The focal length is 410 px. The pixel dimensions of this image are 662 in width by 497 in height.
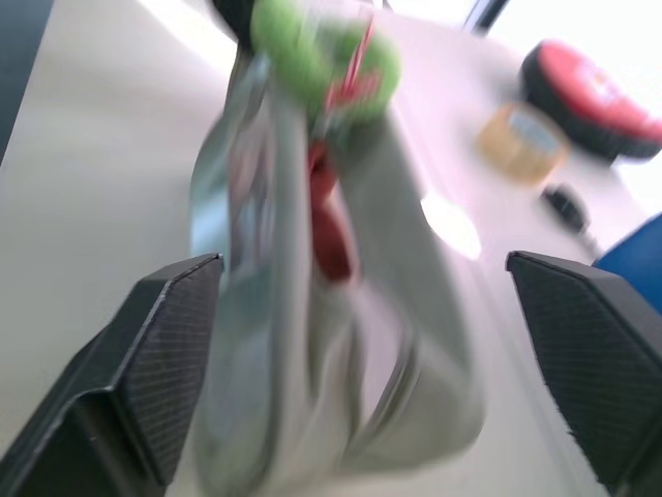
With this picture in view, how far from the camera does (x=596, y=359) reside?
0.069m

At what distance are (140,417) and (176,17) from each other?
1.665 feet

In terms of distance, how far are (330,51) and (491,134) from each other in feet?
1.329

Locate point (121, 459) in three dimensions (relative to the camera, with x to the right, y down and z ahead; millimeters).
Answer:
(-31, 31, 60)

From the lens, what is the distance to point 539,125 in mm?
529

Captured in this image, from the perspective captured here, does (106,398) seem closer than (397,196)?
Yes

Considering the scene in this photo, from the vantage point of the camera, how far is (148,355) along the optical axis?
63 mm

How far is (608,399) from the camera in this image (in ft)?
0.219

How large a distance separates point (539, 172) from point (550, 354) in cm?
48.1

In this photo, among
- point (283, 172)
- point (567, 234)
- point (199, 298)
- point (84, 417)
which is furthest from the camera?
point (567, 234)

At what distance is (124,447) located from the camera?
0.061m

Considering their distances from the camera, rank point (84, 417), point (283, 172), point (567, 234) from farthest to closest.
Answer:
point (567, 234) → point (283, 172) → point (84, 417)

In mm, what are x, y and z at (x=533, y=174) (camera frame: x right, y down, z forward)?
(253, -92, 503)

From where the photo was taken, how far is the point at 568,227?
49.2 centimetres

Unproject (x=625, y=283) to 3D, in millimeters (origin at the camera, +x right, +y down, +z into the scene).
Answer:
(53, 6, 73)

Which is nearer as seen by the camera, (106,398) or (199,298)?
(106,398)

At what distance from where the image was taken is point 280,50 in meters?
0.160

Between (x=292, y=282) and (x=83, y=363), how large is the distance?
0.067 meters

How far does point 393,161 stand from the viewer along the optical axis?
7.36 inches

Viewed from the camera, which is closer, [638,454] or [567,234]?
[638,454]

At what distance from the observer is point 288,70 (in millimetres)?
161

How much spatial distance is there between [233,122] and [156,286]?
0.154 meters
